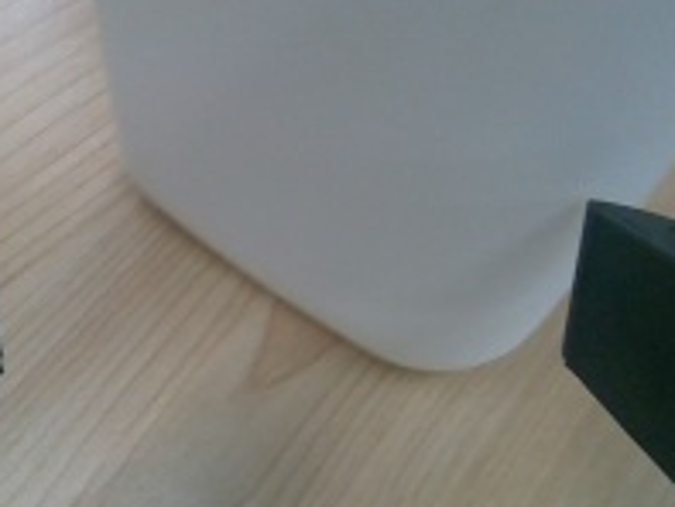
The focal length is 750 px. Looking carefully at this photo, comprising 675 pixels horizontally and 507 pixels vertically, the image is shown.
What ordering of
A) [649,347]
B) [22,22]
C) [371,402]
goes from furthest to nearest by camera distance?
[22,22]
[371,402]
[649,347]

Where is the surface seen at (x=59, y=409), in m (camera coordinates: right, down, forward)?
(-0.054, 0.031, 0.141)

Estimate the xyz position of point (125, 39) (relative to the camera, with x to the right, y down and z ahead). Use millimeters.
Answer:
(-40, -41, 135)

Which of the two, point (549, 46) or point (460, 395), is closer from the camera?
point (549, 46)

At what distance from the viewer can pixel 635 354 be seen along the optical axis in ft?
0.304

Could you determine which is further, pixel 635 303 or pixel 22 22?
pixel 22 22

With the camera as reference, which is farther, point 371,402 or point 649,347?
point 371,402

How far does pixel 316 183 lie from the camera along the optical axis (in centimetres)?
13.5

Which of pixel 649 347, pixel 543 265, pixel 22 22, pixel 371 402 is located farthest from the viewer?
pixel 22 22

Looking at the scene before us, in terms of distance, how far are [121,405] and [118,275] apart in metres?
0.031

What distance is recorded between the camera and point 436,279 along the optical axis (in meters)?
0.142

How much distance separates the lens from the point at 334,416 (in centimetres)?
15.1

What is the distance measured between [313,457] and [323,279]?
0.034m

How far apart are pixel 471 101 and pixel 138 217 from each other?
8.9cm

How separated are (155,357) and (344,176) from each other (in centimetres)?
5.6

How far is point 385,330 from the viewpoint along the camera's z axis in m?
0.155

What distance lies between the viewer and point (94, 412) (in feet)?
0.466

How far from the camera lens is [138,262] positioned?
0.164 m

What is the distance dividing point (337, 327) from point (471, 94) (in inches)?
2.55

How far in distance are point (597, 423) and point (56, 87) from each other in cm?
15.2

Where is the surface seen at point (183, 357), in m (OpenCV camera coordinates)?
(-0.032, 0.022, 0.152)

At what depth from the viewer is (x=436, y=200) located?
0.419 feet

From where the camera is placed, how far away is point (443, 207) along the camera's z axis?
0.421 ft
